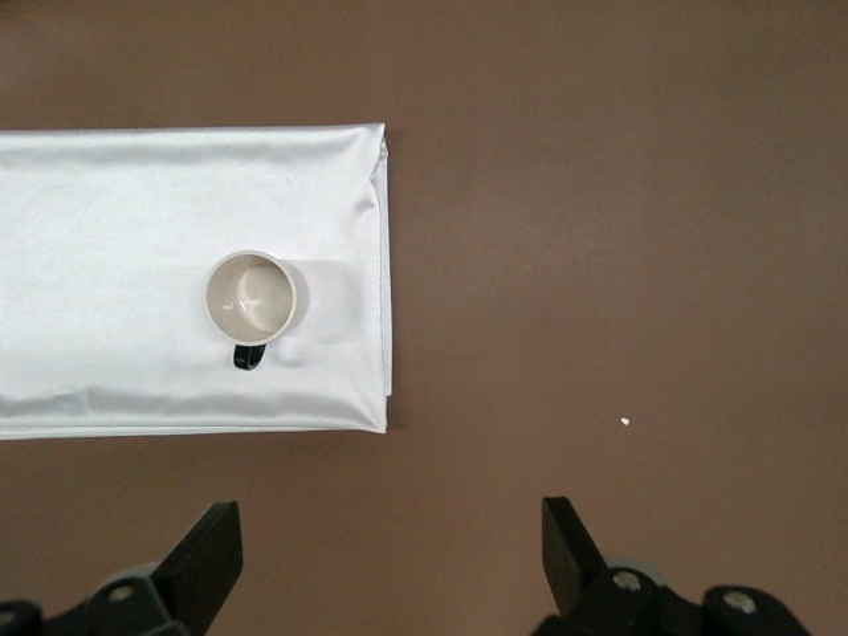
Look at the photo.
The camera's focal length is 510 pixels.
The cup at (252, 294) has a width of 96 millimetres.
The distance separating the cup at (252, 294) and the cloth at (119, 219) is roughly 177 millimetres.
